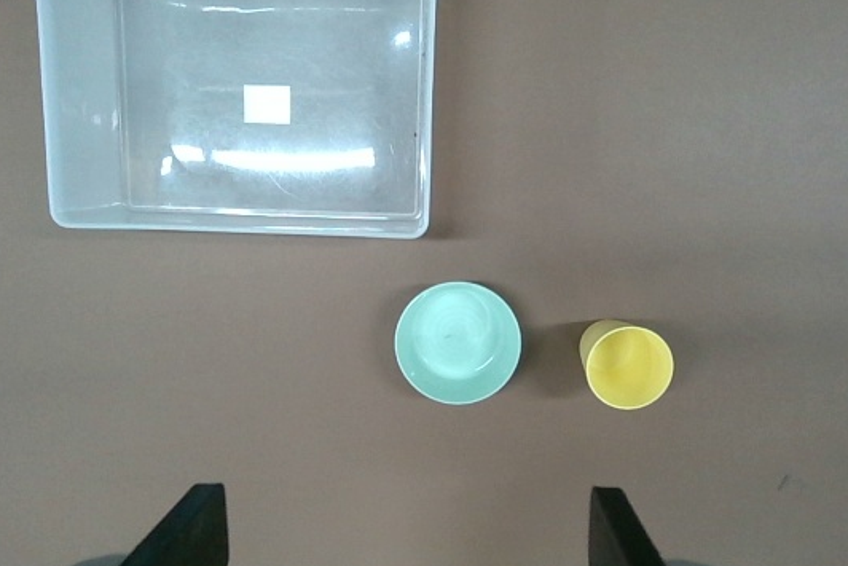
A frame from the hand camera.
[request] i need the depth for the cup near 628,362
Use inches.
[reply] 23.8 inches
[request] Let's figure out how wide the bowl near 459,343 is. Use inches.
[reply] 4.9 inches
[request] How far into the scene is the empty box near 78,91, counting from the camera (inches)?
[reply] 21.3 inches
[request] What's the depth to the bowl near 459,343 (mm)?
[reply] 628 millimetres
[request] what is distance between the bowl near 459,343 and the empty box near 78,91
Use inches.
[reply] 16.4 inches
